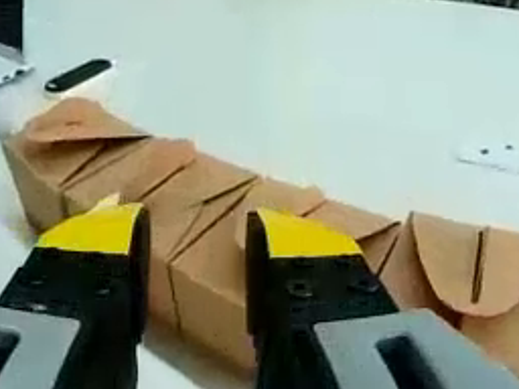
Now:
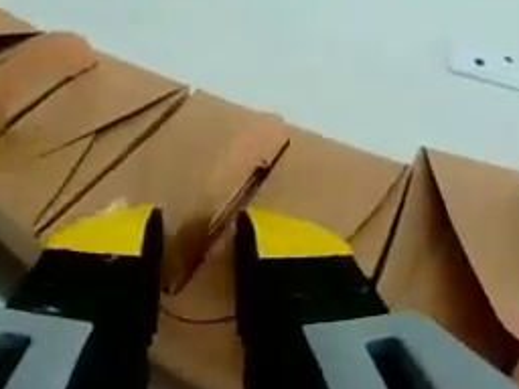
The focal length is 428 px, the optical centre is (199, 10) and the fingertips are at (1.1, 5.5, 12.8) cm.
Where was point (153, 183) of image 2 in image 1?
[238, 232]
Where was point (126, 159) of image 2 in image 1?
[221, 219]
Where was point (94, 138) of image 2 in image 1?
[200, 208]
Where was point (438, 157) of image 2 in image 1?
[421, 217]
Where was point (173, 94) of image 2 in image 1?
[251, 180]
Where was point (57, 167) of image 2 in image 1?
[176, 224]
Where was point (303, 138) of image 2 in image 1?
[334, 205]
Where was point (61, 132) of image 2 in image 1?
[176, 204]
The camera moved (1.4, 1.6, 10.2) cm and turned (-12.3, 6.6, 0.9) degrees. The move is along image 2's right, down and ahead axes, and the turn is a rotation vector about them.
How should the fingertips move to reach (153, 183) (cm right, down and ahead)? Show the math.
In image 1: (238, 232)
Lens distortion: too large to triangulate
Estimated depth ≈ 13.5 cm
Right of the camera ≈ -1.6 cm
Down from the camera ≈ 5.8 cm
Offset = (right, down, depth) - fingertips = (-1.6, 5.8, 13.5) - (1.1, 5.5, 12.8) = (-2.7, 0.3, 0.7) cm
Between the fingers? maybe
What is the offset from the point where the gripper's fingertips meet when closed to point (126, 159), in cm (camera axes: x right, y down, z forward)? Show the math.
In image 1: (221, 219)
Lens distortion: too large to triangulate
Estimated depth ≈ 14.7 cm
Right of the camera ≈ -2.6 cm
Down from the camera ≈ 5.4 cm
Offset = (right, down, depth) - fingertips = (-2.6, 5.4, 14.7) - (1.1, 5.5, 12.8) = (-3.7, -0.1, 1.9) cm
Between the fingers? no
